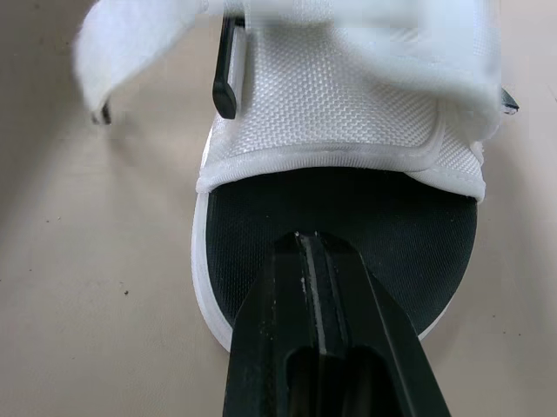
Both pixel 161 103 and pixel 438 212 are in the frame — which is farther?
pixel 161 103

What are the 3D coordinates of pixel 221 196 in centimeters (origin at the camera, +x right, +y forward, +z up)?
(-1.7, 10.0, 0.4)

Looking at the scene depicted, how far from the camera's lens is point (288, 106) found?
86 mm

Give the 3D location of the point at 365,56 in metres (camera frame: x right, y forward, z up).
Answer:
(0.019, 0.076, 0.035)

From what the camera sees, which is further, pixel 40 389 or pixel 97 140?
pixel 97 140

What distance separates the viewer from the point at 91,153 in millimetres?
122

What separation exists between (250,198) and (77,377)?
67mm

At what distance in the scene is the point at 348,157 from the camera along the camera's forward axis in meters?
0.09

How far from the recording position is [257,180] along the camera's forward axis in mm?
99

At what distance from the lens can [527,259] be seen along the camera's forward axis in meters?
0.14

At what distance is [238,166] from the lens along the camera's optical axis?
3.50 inches

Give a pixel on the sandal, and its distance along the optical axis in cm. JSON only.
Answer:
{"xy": [287, 209], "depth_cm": 9.9}

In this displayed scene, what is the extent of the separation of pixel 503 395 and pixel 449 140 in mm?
84

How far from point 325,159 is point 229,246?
1.45 inches

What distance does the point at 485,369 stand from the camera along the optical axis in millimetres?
110

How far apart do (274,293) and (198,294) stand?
0.05m

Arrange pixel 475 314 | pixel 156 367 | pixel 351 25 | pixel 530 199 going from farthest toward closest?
pixel 530 199 → pixel 475 314 → pixel 156 367 → pixel 351 25

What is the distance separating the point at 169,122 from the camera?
0.13 metres
